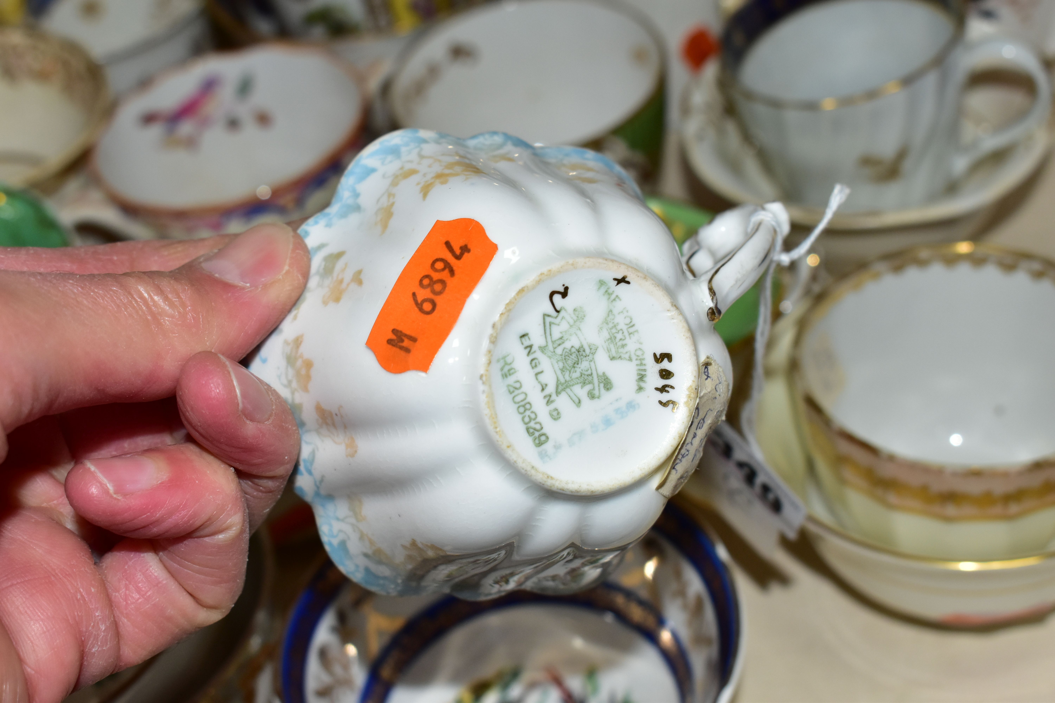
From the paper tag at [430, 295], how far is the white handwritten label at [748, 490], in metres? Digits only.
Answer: 0.096
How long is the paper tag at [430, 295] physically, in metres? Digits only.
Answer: 0.027
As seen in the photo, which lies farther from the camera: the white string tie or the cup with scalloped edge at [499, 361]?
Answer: white string tie
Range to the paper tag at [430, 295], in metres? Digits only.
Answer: 0.239
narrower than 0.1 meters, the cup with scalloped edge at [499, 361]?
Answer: yes
